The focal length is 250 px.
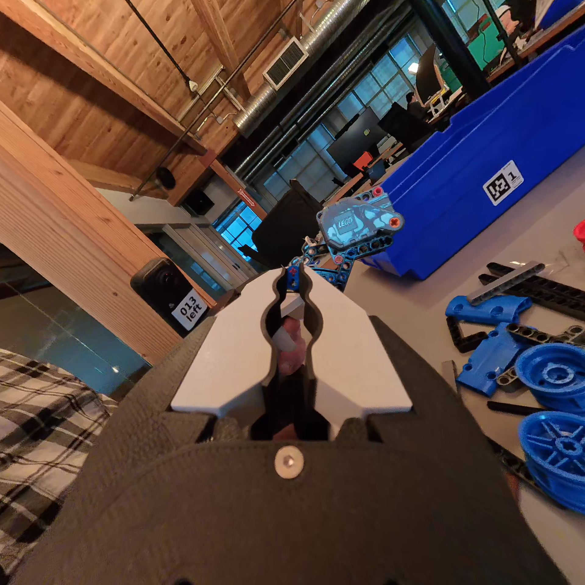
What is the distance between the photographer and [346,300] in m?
0.104

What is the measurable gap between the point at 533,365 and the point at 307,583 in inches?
6.60

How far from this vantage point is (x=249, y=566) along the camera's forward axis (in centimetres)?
3.8

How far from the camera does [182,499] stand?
0.044m

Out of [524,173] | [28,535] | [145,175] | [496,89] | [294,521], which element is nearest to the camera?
[294,521]

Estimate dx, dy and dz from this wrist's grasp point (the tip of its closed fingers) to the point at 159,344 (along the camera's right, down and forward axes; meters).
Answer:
(-0.329, 0.144, 0.452)

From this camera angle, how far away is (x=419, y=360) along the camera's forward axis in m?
0.077

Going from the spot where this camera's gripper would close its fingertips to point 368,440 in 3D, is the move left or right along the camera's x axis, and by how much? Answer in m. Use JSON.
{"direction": "right", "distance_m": 0.018}

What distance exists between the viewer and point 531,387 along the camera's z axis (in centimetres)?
12.7

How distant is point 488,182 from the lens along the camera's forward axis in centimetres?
27.7

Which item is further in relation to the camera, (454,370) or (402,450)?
(454,370)

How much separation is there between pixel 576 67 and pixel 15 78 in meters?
3.647

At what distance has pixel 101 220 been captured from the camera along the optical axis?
586 mm

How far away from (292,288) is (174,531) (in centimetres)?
11.9

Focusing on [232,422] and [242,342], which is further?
[242,342]

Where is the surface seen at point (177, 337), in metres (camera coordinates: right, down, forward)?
(-0.279, 0.109, 0.598)

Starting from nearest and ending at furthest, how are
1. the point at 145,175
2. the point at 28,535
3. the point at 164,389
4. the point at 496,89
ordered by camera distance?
the point at 164,389 → the point at 28,535 → the point at 496,89 → the point at 145,175

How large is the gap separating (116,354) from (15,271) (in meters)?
0.999

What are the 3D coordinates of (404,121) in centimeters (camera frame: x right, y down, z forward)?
(96.7, -148.1, 212.5)

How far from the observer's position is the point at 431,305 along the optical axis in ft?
0.866

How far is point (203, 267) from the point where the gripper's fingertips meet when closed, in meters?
4.649

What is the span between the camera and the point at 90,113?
2.858 m

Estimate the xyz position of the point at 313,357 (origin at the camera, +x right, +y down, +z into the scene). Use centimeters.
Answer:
(0.7, 2.0, 7.7)

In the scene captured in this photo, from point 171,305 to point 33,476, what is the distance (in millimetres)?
168

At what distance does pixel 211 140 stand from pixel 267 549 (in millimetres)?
5727

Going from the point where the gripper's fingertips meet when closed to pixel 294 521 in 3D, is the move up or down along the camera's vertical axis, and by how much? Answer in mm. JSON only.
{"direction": "down", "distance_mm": 54}

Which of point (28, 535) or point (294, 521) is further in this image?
point (28, 535)
